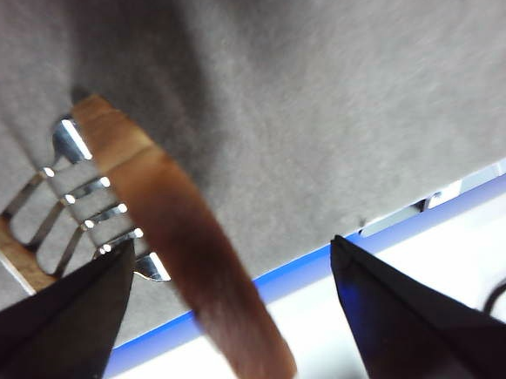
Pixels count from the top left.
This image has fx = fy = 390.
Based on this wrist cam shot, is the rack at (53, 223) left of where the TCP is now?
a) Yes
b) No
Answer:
a) Yes
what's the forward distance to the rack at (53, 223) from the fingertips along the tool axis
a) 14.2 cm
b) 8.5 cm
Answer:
b) 8.5 cm
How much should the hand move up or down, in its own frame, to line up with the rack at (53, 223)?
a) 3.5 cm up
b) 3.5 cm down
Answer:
b) 3.5 cm down
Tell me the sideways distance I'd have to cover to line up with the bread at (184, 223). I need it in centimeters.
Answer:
1.3 cm to the left.
